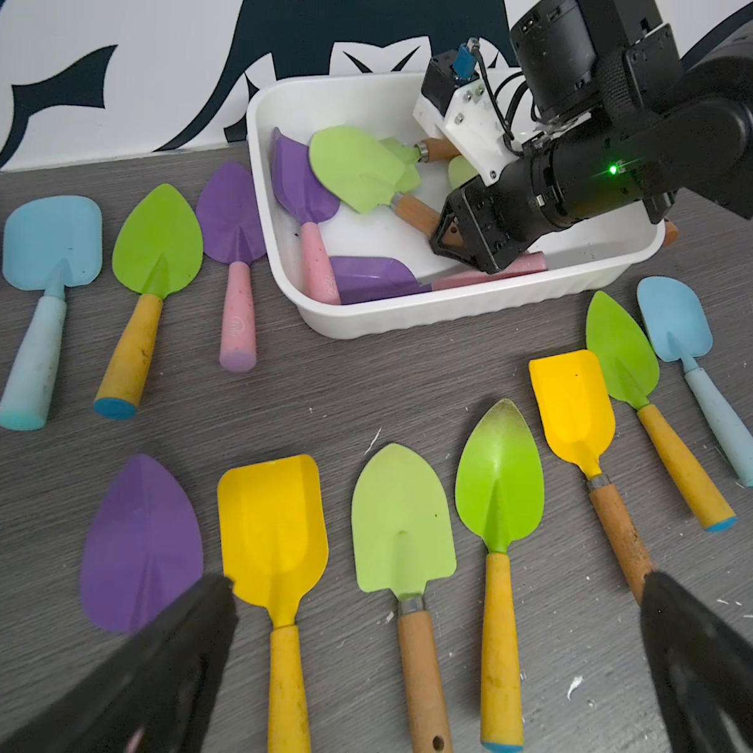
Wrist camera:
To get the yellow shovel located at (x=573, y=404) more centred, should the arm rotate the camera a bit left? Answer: no
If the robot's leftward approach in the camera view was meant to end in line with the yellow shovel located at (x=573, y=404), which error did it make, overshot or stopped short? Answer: overshot
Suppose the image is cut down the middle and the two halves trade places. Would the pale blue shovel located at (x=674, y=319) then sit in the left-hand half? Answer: yes
